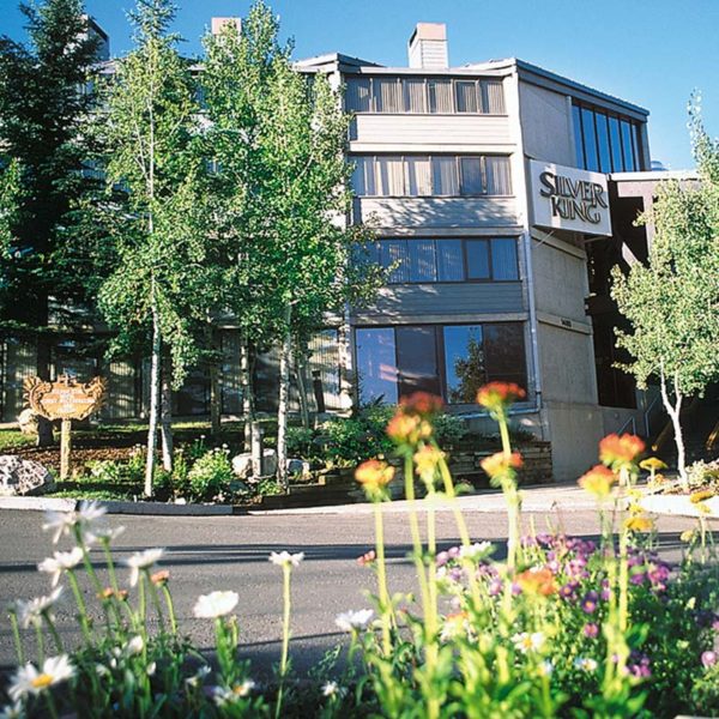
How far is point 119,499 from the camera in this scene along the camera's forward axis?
1352 cm

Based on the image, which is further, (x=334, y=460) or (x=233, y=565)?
(x=334, y=460)

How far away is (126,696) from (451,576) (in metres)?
1.60

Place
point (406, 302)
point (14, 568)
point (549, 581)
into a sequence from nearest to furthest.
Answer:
point (549, 581)
point (14, 568)
point (406, 302)

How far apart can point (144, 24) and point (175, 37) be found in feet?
2.13

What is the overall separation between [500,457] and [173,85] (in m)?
15.7

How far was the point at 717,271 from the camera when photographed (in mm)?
16656

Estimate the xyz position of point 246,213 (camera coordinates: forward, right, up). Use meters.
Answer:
(15.94, -2.34, 3.01)

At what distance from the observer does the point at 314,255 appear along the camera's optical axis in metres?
15.8

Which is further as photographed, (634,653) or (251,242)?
(251,242)

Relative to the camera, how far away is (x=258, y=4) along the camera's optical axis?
1733 centimetres

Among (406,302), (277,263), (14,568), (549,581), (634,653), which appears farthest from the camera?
(406,302)

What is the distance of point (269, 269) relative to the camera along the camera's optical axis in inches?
626

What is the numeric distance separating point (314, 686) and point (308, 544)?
6.54 m

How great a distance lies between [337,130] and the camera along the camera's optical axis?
56.9ft

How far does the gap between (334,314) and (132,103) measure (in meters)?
9.16

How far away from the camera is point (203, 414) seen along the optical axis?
78.4ft

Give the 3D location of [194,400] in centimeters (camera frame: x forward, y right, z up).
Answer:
(2402, -514, -129)

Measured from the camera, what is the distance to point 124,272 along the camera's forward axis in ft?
48.9

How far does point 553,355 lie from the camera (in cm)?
2517

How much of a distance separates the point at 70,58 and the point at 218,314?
729 cm

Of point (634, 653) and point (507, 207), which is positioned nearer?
point (634, 653)

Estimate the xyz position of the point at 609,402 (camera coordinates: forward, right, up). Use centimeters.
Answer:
(2869, 931, -159)
